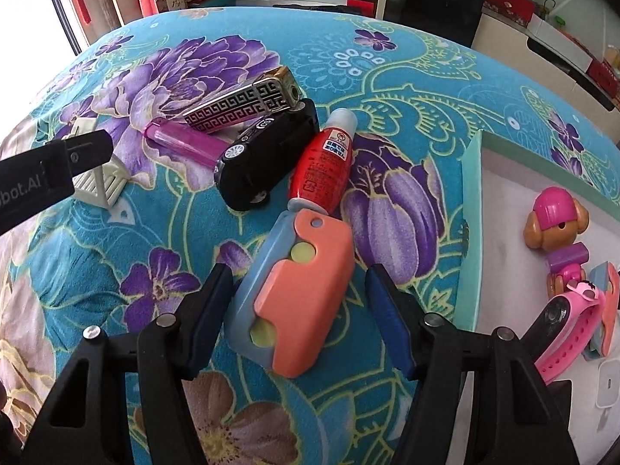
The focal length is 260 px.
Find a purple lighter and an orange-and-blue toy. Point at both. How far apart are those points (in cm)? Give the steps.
Purple lighter: pixel (179, 137), depth ≈ 15.6 cm
Orange-and-blue toy: pixel (281, 312), depth ≈ 9.3 cm
Offset across the image ≈ 10.9 cm
Depth offset = 15.6 − 9.3 = 6.3 cm
Straight-line distance = √(offset across the image² + depth offset²) = √(10.9² + 6.3²) = 12.6 cm
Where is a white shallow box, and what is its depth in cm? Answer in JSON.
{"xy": [502, 285], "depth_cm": 10.7}
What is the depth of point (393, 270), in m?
0.120
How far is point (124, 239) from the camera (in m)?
0.125
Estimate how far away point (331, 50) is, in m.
0.213
